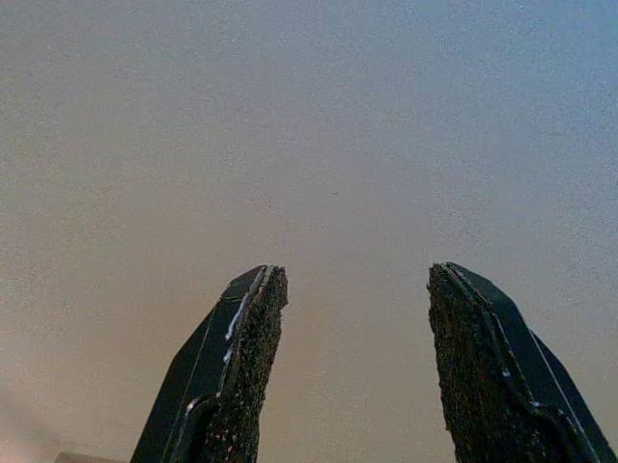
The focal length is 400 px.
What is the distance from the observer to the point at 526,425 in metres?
0.064

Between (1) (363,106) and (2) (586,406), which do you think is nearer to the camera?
(2) (586,406)

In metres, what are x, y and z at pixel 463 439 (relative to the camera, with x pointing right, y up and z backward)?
(0.032, -0.044, -0.083)

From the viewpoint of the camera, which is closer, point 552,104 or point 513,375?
point 513,375

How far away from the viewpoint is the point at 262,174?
9.40 inches

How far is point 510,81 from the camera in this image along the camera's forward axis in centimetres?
18.2

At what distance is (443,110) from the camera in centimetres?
19.6

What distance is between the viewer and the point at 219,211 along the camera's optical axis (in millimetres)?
265

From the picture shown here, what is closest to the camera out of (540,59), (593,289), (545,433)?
(545,433)

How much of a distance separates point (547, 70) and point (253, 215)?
0.180m

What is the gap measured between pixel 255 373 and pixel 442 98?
0.161 metres

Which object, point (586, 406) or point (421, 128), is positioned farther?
point (421, 128)

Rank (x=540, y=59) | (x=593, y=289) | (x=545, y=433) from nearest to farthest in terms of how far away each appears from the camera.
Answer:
1. (x=545, y=433)
2. (x=540, y=59)
3. (x=593, y=289)

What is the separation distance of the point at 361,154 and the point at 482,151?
0.208ft

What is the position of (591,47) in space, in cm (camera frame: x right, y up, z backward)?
(11.9, 7.8, -16.7)

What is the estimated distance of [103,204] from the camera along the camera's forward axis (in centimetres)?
28.0

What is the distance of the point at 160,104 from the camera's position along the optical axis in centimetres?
21.9

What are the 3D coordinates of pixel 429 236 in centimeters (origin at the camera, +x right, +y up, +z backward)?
(7.4, -0.4, -25.0)

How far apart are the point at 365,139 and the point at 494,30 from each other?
76 mm

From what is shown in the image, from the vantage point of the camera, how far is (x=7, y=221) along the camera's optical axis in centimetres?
31.0

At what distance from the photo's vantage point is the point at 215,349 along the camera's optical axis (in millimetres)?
73

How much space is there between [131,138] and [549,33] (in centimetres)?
22.3
